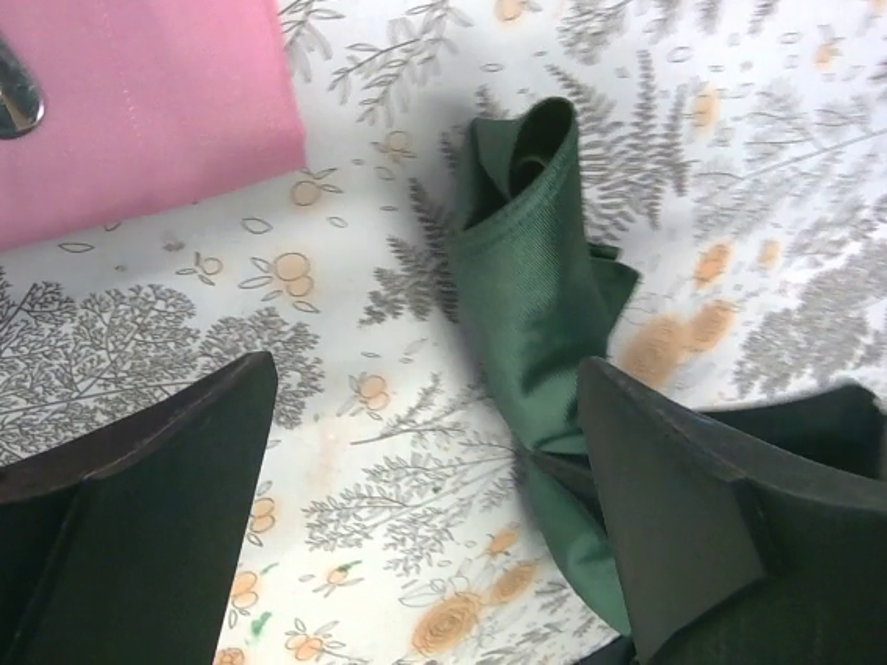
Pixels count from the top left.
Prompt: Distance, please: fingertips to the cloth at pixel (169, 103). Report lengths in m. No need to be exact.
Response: Approx. 0.09 m

